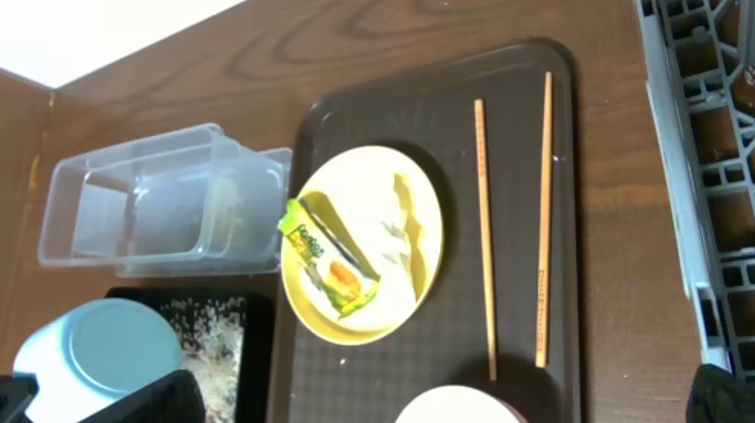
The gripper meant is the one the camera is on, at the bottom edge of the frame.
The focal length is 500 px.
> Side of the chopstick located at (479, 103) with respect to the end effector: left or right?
Right, I think.
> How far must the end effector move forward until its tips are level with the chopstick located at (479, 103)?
37.5 centimeters along the approach axis.
